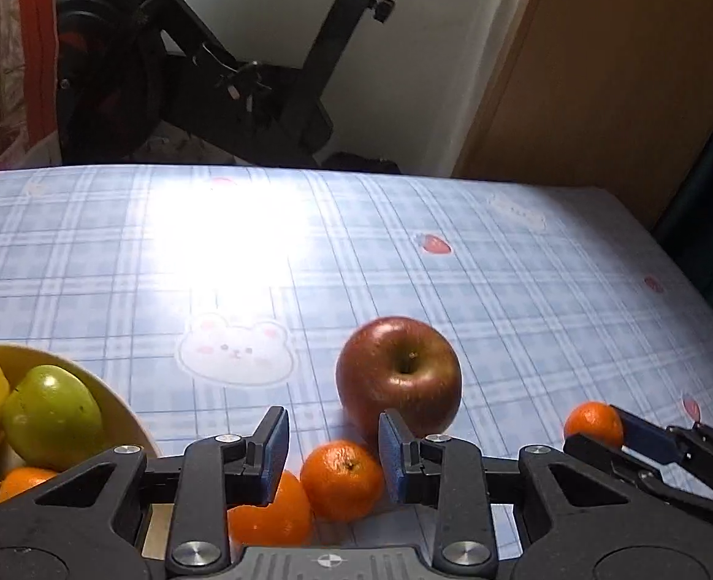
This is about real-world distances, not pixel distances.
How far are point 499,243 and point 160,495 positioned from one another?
0.359 metres

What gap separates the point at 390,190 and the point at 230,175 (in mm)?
143

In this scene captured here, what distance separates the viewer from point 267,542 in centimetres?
15.6

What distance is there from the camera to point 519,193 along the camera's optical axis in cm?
48.3

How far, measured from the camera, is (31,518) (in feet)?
0.182

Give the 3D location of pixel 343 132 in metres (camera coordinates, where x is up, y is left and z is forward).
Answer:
(0.442, 0.035, 1.234)

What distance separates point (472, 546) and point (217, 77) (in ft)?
2.568

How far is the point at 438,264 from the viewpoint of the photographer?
0.347 meters

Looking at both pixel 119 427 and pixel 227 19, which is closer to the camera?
pixel 119 427

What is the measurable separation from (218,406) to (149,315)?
0.073 m

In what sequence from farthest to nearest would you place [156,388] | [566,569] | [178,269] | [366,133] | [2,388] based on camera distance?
1. [366,133]
2. [178,269]
3. [156,388]
4. [2,388]
5. [566,569]

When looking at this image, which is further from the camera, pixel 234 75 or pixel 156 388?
pixel 234 75

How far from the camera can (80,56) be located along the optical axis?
2.713 ft

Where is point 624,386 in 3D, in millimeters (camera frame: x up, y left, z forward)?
(-72, -208, 306)

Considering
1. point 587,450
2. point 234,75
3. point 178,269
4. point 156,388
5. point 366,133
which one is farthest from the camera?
point 366,133

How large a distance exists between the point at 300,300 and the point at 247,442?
183 millimetres

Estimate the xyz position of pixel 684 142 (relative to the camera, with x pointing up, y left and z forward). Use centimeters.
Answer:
(21.3, -46.6, 50.3)

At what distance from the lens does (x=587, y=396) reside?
0.288 metres

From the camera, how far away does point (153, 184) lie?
1.114 feet

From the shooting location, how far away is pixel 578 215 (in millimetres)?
485

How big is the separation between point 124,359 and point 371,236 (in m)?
0.203

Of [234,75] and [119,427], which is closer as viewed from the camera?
[119,427]

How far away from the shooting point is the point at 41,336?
21.8 centimetres
